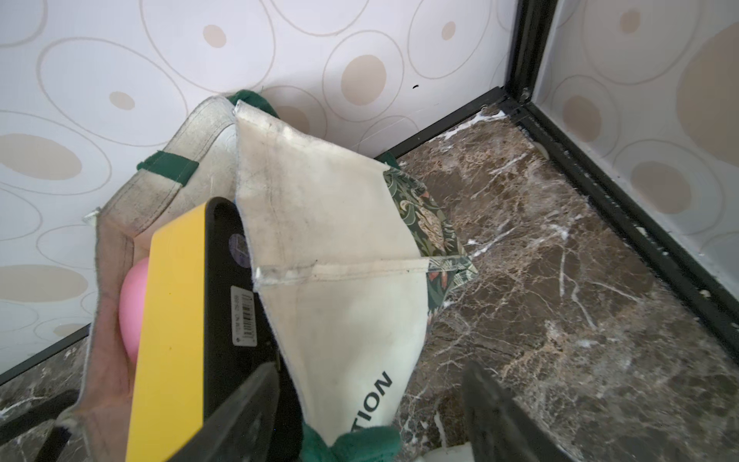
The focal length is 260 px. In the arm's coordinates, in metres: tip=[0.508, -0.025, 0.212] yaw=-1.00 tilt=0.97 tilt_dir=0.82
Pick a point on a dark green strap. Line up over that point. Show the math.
Dark green strap: at (165, 166)
Going straight down, the gripper lands at: (435, 371)
Gap right in the picture ≈ -0.200 m
Gap up in the picture ≈ 0.153 m
Picture right, in the arm's axes = (cos(yaw), sin(yaw)) = (cos(-1.00), sin(-1.00)) = (0.540, -0.841)
Picture up, in the arm's axes = (-sin(yaw), cos(yaw)) = (0.841, 0.540)
Move = gap right × picture right + gap up × picture up = -0.200 × (0.540, -0.841) + 0.153 × (0.841, 0.540) = (0.021, 0.251) m
Goal = tip + move = (0.508, -0.025) + (0.021, 0.251) = (0.529, 0.226) m
Distance to move = √(0.021² + 0.251²) = 0.252 m
Lined up already (within 0.02 m)? 0.252 ≥ 0.02, so no
